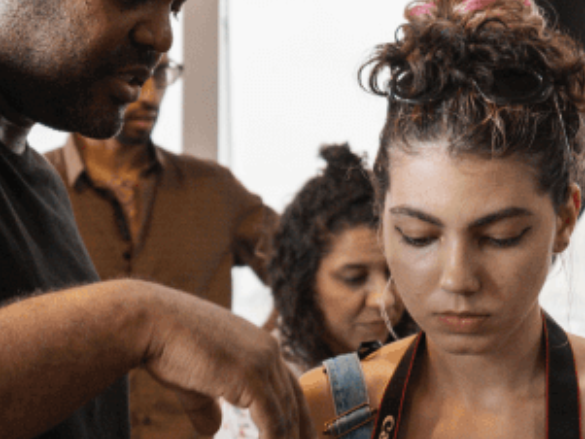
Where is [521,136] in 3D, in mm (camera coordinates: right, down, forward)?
(264, -96, 1399)

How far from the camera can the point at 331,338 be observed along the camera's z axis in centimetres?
231

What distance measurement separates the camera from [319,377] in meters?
1.44

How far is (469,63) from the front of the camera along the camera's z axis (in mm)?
1443

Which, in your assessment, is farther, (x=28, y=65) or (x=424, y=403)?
(x=424, y=403)

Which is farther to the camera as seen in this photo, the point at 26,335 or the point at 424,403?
the point at 424,403

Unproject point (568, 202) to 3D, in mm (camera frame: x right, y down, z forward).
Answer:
(336, -20, 1487)

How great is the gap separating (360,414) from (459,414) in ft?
0.45

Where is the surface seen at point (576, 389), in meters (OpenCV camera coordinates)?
(0.32, 0.20, 1.38)

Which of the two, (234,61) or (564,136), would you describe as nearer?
(564,136)

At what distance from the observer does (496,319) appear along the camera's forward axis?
1380 mm

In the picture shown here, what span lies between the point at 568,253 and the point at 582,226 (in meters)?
0.31

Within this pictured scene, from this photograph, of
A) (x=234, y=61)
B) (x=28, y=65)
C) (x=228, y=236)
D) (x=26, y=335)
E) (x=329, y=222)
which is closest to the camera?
(x=26, y=335)

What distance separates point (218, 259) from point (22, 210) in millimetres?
1869

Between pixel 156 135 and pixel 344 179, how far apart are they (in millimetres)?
1221

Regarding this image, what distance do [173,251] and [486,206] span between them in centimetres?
159

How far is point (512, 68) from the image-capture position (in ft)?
4.72

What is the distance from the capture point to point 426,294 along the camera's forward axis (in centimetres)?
137

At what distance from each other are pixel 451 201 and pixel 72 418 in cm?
55

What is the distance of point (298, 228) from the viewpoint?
2.40 meters

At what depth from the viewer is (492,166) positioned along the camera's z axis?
1.38 metres

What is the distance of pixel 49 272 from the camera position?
105cm

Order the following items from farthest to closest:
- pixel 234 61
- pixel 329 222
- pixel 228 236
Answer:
pixel 234 61 > pixel 228 236 > pixel 329 222
